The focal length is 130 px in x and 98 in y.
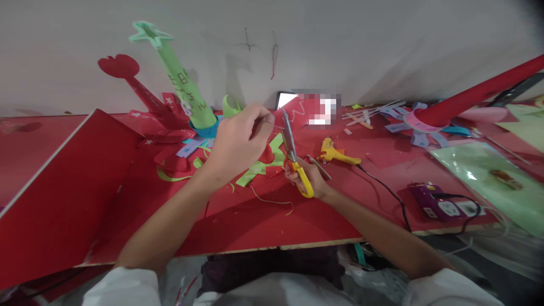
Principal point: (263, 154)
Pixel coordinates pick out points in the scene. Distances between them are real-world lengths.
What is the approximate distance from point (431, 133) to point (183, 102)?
0.77 metres

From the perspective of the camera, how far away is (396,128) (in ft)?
1.49

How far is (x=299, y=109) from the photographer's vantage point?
0.19m

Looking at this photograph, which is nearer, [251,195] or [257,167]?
[251,195]

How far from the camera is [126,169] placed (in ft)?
1.26

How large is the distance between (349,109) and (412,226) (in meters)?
0.53

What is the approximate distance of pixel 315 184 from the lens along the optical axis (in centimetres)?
27.1

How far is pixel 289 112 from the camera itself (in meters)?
0.19

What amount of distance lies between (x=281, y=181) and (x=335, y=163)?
176 millimetres

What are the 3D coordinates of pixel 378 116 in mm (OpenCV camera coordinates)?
(448, -198, 524)

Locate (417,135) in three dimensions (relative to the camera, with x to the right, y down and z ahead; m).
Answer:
(0.515, -0.084, 0.451)

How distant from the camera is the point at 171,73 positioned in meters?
0.25

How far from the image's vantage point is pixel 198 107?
1.081 feet

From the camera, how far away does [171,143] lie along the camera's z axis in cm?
43.0

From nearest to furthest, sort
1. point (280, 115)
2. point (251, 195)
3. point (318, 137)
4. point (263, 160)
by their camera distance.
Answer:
point (280, 115)
point (251, 195)
point (263, 160)
point (318, 137)

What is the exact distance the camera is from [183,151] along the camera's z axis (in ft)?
1.35

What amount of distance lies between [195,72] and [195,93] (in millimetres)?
157

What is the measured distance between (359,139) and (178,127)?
0.62 metres

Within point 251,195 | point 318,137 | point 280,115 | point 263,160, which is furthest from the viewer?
point 318,137

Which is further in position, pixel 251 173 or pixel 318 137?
pixel 318 137

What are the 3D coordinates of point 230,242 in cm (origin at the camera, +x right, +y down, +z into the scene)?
(-7.2, 24.6, 28.5)

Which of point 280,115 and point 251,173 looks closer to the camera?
point 280,115

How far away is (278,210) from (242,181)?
127mm
